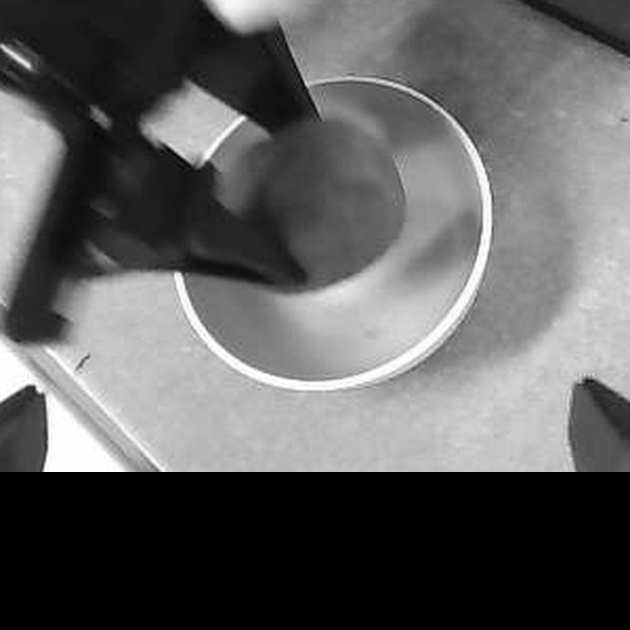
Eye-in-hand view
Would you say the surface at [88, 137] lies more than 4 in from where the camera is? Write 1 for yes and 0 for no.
1

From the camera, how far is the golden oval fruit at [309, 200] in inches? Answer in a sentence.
Relative to the camera, the golden oval fruit at [309, 200] sits at a depth of 11.4 in.

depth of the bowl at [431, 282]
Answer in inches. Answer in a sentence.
The bowl at [431, 282] lies at roughly 14.4 in from the camera.

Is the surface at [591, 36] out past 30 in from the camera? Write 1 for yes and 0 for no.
0

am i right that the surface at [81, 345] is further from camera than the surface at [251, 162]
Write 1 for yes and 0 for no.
1

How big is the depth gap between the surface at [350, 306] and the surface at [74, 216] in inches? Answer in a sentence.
The offset in depth of the surface at [350, 306] relative to the surface at [74, 216] is 6.1 in.

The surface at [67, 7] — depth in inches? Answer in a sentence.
The surface at [67, 7] has a depth from the camera of 8.0 in.

